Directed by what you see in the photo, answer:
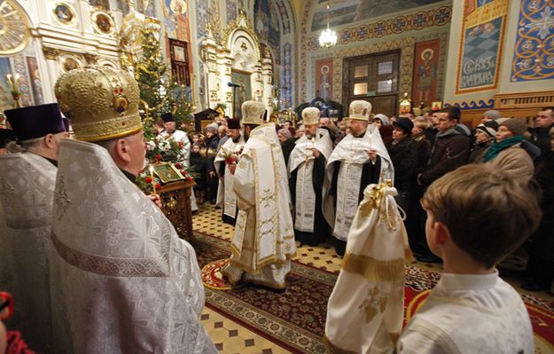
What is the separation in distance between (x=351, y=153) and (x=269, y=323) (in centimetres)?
250

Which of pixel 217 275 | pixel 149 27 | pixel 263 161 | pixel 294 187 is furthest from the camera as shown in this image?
pixel 149 27

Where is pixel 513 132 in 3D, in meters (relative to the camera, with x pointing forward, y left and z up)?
(3.03, -2.68, 0.50)

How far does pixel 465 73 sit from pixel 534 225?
779 centimetres

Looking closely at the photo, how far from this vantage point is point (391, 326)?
1.27m

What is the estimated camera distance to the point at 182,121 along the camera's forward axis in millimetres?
8445

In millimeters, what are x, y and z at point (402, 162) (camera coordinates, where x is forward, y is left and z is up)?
(4016, -1891, 213)

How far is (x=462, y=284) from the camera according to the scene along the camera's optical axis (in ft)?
2.79

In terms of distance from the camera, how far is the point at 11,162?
4.82 feet

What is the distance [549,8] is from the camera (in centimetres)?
497

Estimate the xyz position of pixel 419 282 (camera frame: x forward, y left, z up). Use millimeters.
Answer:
(3307, -1765, -1305)

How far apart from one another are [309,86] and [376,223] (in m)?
17.0

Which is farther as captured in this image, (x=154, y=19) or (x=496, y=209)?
(x=154, y=19)

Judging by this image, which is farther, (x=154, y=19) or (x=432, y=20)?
(x=432, y=20)

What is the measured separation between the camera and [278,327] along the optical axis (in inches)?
101

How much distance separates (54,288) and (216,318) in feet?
6.60

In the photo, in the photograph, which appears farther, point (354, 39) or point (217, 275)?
point (354, 39)

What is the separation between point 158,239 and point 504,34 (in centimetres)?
798

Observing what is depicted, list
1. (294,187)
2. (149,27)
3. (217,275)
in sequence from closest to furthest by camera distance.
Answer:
(217,275)
(294,187)
(149,27)

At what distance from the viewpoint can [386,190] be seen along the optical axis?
129cm

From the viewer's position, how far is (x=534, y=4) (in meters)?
5.17

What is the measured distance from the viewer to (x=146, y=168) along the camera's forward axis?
3730 millimetres

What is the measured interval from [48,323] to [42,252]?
1.32ft
